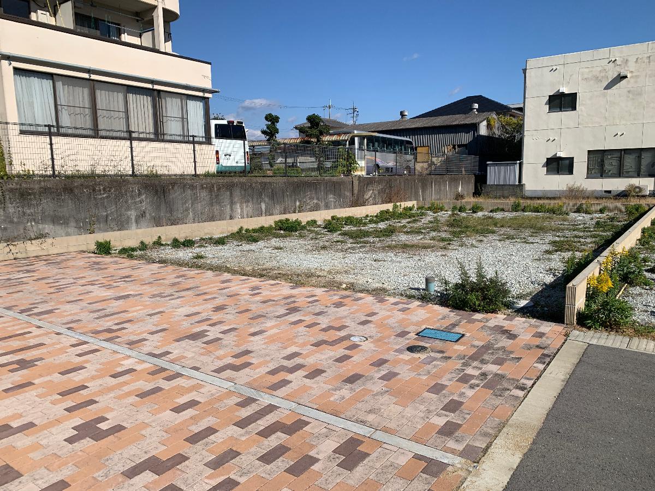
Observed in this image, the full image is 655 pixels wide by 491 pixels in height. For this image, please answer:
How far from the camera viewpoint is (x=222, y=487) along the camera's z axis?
9.56ft

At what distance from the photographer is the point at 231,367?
4.75 m

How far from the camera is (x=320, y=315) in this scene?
21.1 ft

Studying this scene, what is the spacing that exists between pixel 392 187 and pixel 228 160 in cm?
846

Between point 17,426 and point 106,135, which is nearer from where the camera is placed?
point 17,426

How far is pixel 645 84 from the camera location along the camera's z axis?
23719mm

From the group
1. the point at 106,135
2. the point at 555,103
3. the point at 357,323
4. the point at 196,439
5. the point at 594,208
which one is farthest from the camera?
the point at 555,103

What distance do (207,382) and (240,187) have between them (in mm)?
11929

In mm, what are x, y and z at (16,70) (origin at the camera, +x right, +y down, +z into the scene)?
(-8670, -4894, 13320)

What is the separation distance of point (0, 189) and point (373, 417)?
10.1 metres

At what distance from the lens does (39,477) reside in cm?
300

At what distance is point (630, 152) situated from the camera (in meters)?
24.6

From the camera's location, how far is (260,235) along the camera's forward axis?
15.0 m

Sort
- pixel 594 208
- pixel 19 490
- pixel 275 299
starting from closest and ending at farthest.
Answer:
pixel 19 490
pixel 275 299
pixel 594 208

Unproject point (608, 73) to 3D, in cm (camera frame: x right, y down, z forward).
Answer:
(1449, -889, 2464)

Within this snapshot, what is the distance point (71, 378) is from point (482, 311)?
4.97 m

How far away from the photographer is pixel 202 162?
16.8 m

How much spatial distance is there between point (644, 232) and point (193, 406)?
1427 cm

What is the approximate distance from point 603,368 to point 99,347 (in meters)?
5.24

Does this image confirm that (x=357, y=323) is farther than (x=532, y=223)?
No

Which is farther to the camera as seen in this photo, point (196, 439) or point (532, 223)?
point (532, 223)

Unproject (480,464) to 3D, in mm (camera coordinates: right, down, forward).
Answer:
(1014, 1456, 3174)

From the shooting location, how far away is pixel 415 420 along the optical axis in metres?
3.69
